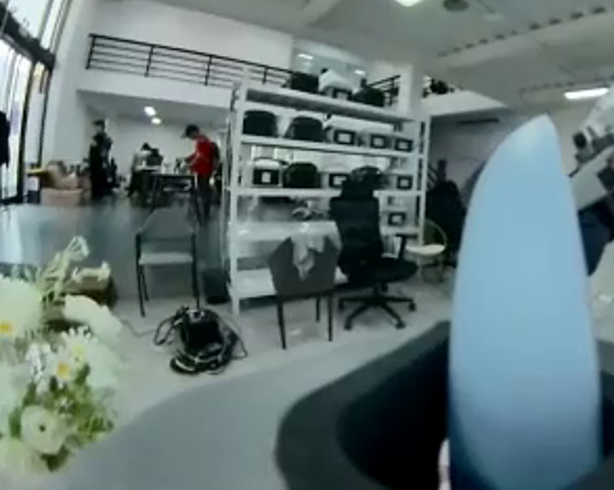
What's the range from the camera to the spot at 216,103, in feet?

24.5 ft

I want to know how far the spot at 286,17 is from the spot at 382,156. I need it in feet.

6.1 ft

Does the spot at 286,17 sit beyond the 7 ft mark from the camera?

yes

Can you tell me whether the spot at 330,248 or the spot at 361,204 is closer to the camera?

the spot at 330,248

I want to know how far the spot at 361,204 is from the spot at 216,103. I need it in feet.

20.1 ft

